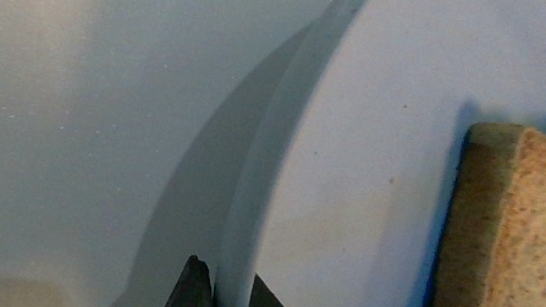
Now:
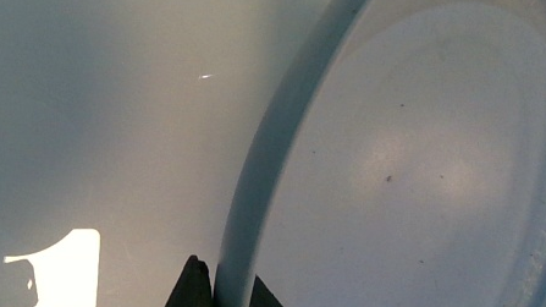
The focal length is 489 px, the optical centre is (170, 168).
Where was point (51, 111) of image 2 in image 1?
out of view
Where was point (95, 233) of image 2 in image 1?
out of view
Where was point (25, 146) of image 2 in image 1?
out of view
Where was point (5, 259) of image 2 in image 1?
out of view
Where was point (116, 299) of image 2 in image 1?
out of view
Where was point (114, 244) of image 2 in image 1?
out of view
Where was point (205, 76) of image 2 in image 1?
out of view
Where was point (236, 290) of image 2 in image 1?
on the gripper
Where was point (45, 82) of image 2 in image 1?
out of view
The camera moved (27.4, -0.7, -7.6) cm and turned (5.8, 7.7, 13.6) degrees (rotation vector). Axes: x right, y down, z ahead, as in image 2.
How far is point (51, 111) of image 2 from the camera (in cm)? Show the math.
Same point in image 1: out of view, so can't triangulate
Estimated depth ~ 33.3 cm
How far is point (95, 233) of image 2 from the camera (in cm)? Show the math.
Same point in image 1: out of view, so can't triangulate
Estimated depth ~ 35.0 cm
